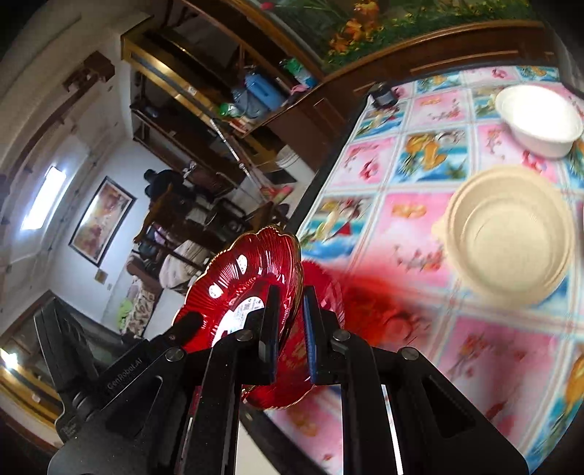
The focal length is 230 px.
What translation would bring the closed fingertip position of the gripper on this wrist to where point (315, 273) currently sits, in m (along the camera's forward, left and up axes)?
(0.124, -0.029, -0.003)

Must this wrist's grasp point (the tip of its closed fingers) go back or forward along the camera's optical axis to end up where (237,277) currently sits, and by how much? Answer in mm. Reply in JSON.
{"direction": "forward", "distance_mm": 77}

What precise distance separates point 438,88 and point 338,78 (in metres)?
0.979

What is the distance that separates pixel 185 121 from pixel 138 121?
3.829ft

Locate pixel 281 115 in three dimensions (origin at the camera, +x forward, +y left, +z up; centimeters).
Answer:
(142.9, 5.1, 87.4)

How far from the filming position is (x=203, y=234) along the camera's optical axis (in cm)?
125.0

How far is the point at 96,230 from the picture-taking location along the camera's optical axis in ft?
11.421

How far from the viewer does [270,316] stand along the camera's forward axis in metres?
0.092

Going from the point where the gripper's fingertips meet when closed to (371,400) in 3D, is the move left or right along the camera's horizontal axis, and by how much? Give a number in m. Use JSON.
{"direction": "right", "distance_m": 0.022}

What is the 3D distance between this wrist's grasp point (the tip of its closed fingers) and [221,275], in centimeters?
10.9

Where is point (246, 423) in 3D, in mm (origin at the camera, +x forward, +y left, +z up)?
(238, 60, -264)

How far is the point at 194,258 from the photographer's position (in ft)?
4.748

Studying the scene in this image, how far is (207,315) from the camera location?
19.7cm

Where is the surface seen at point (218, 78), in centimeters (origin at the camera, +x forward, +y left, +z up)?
(167.6, 68.1, 153.7)

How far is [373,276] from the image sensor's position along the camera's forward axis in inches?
10.19

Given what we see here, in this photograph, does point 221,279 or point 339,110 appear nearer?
point 221,279

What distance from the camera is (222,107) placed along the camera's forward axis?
1.699 metres

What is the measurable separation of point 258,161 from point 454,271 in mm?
2308

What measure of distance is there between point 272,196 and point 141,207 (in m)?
3.342

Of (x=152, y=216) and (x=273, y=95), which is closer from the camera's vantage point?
(x=152, y=216)

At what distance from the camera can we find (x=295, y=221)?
1.471 feet

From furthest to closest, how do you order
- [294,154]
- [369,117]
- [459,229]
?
[294,154]
[369,117]
[459,229]

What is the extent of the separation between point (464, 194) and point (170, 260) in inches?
78.59

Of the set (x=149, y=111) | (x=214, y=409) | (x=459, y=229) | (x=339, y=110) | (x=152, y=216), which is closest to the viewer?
(x=214, y=409)

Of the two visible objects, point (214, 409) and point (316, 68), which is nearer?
point (214, 409)

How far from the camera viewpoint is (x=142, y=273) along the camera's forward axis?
3657mm

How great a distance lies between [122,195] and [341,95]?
465.0 centimetres
